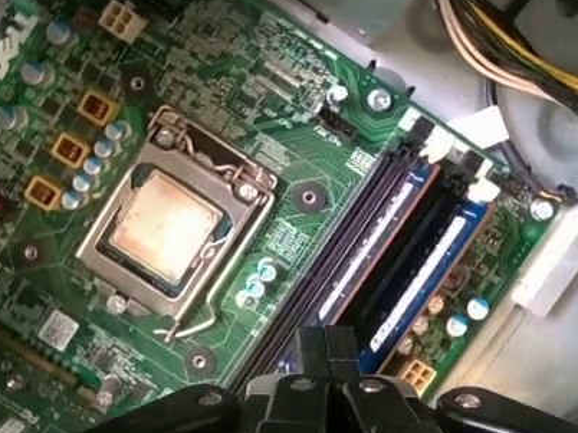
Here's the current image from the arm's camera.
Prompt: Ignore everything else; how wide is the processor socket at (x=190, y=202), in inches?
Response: 2.0

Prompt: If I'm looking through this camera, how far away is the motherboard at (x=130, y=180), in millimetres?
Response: 205

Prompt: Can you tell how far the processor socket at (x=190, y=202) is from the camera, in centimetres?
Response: 20.5

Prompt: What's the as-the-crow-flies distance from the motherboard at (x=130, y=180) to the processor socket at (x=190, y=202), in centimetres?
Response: 2.3

